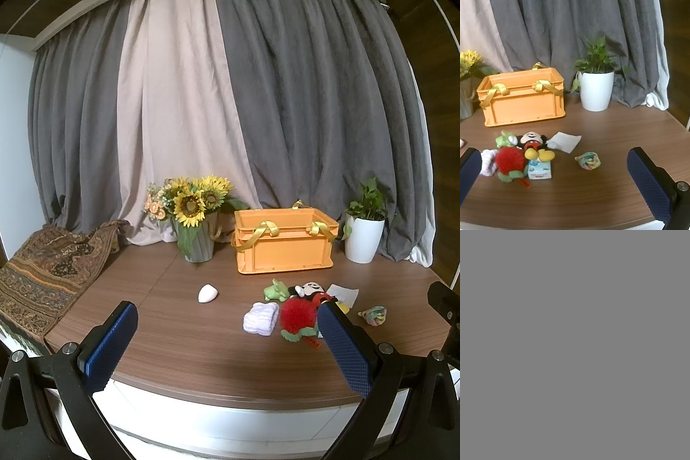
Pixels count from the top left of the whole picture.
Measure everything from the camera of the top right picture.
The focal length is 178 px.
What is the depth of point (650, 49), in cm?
56.4
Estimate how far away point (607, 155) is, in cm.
43.3
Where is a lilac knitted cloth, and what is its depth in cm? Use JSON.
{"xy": [488, 161], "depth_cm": 38.1}
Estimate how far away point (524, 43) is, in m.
0.699
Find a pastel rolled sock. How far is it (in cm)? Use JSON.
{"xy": [589, 160], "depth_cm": 38.1}
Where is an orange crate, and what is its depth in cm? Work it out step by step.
Position in the image: (523, 97)
Opposite edges: (480, 102), (562, 91)
Size in pixels = sqrt((562 - 480)^2 + (102 - 91)^2) = 83 px
Physical size ≈ 27.0 cm
Distance = focal length * physical size / size in pixels = 178 * 27.0 / 83 = 57.9 cm
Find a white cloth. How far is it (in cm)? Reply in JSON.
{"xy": [564, 141], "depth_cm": 49.6}
